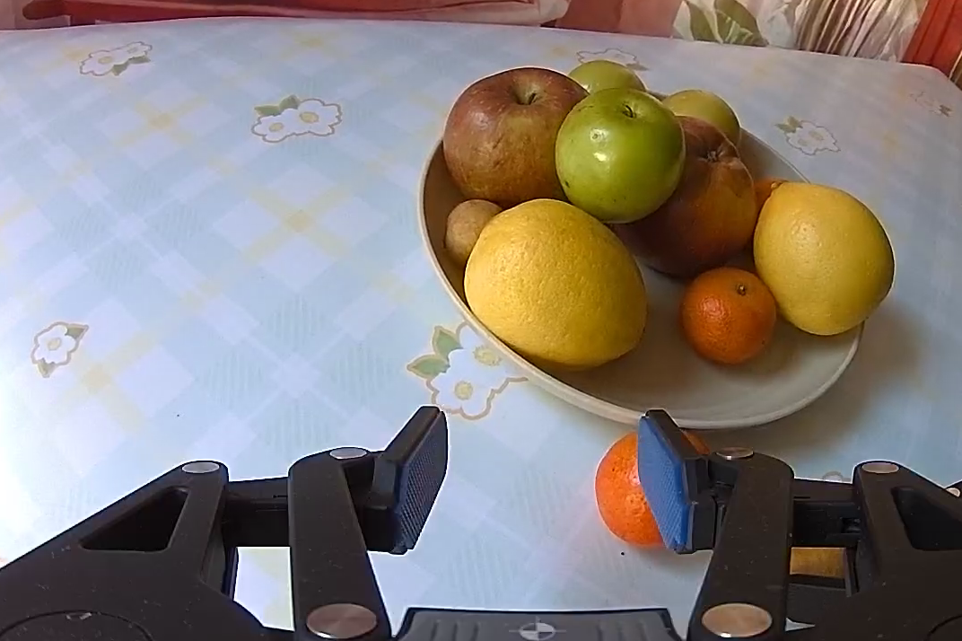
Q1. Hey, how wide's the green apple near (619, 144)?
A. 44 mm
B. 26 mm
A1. A

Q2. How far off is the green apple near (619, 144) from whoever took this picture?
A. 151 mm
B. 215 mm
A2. B

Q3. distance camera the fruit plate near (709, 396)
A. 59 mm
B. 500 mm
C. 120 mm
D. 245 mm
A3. D

